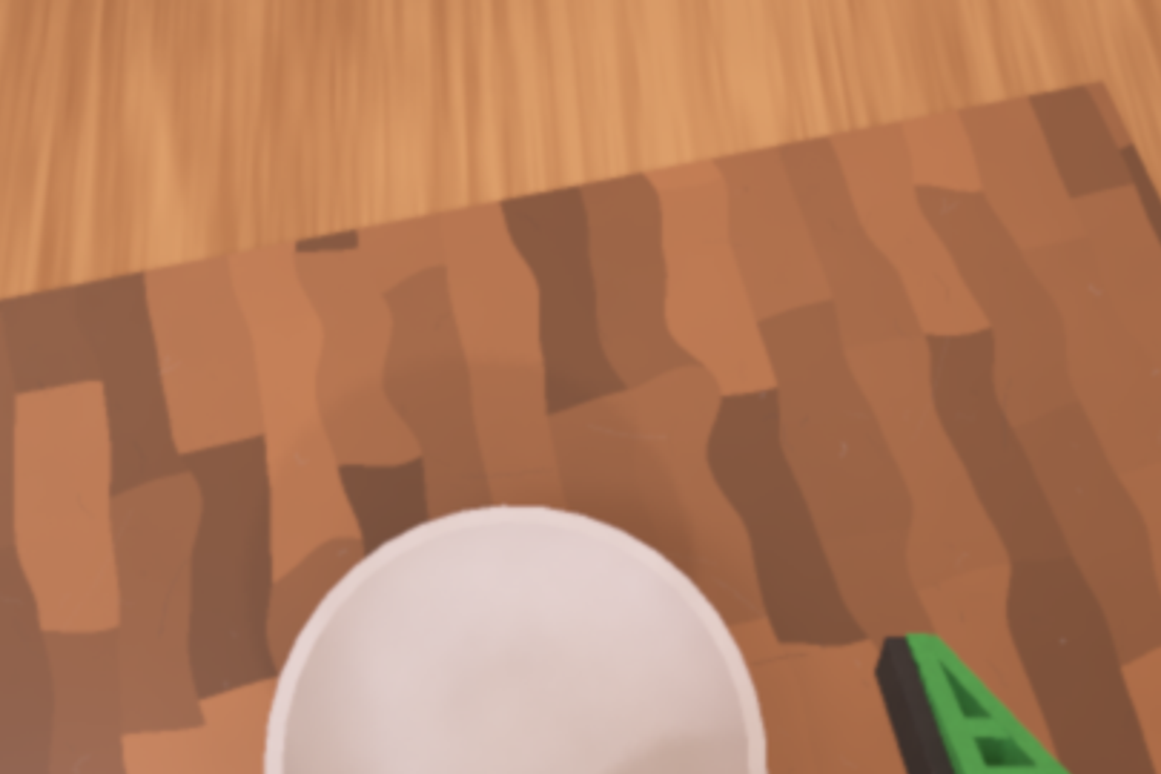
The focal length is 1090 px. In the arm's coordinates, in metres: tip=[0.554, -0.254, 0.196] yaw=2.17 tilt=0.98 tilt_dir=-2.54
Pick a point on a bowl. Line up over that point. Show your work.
Bowl: at (514, 769)
Where the gripper would land if lowered straight down: (456, 707)
Error right in the image ≈ 0.012 m
Error up in the image ≈ -0.011 m
Image right, in the arm's axes = (cos(yaw), sin(yaw)) = (cos(2.17), sin(2.17)) = (-0.564, 0.826)
Image up, in the arm's axes = (-sin(yaw), cos(yaw)) = (-0.826, -0.564)
Move = error right × image right + error up × image up = 0.012 × (-0.564, 0.826) + (-0.011) × (-0.826, -0.564) = (0.002, 0.016) m
Goal = tip + move = (0.554, -0.254) + (0.002, 0.016) = (0.556, -0.238) m
Length of the move = √(0.002² + 0.016²) = 0.016 m
Already lined up (within 0.02 m)? 0.016 < 0.02, so yes
